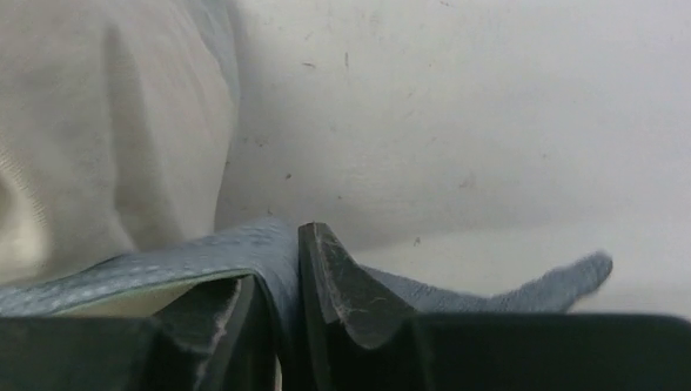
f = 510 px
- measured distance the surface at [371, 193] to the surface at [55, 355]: 348 millimetres.
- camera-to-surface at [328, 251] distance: 109 millimetres.
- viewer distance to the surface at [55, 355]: 32 millimetres.
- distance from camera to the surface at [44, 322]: 32 millimetres.
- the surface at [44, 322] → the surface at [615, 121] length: 392 millimetres.
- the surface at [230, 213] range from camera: 390 millimetres.
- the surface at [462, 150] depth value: 373 millimetres.
